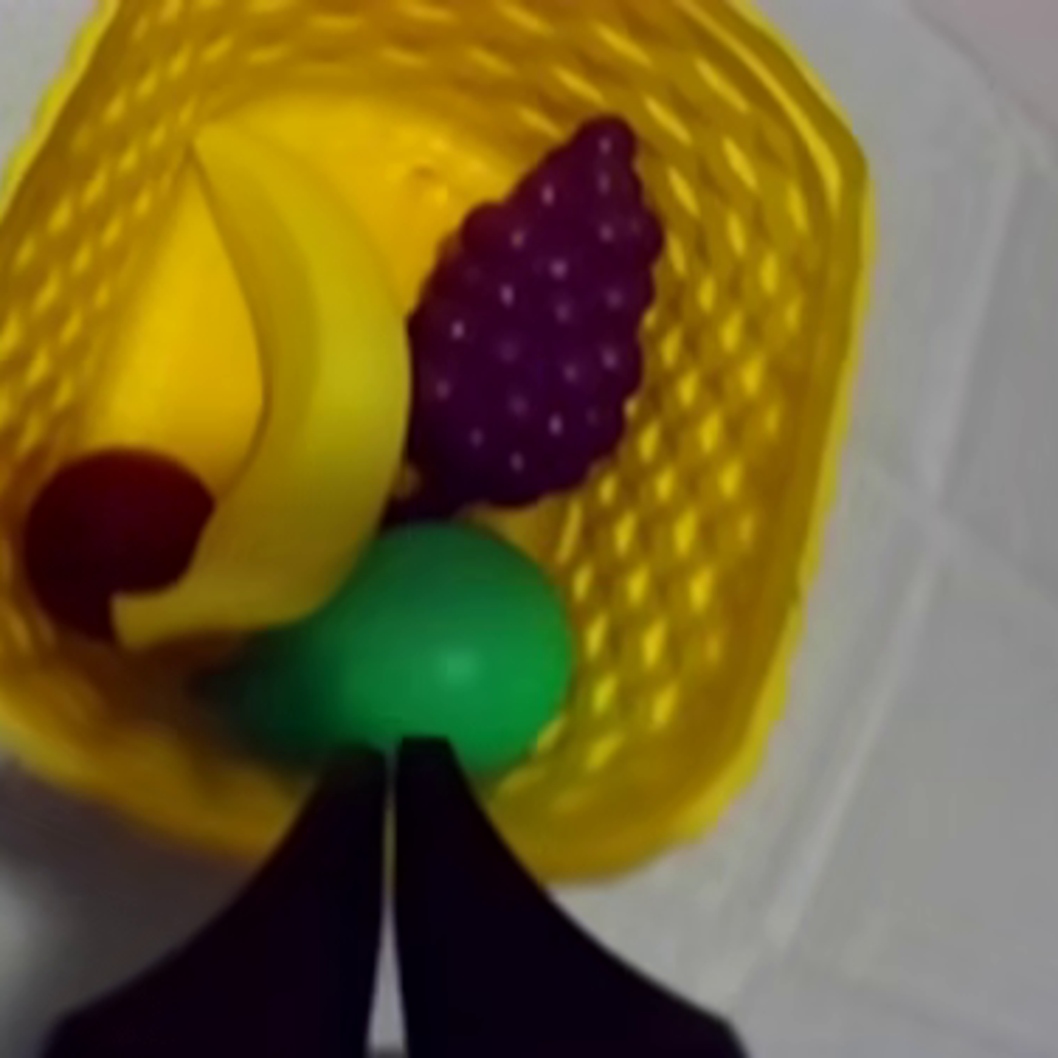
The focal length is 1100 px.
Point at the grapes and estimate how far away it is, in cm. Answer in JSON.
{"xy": [541, 308], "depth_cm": 26.7}
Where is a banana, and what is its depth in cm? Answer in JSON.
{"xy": [299, 367], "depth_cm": 26.5}
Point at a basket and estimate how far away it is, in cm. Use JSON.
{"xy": [783, 201], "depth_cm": 25.9}
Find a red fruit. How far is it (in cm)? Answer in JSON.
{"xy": [111, 536], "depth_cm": 23.6}
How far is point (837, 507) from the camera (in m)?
0.34
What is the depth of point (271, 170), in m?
0.28
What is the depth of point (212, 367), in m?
0.28
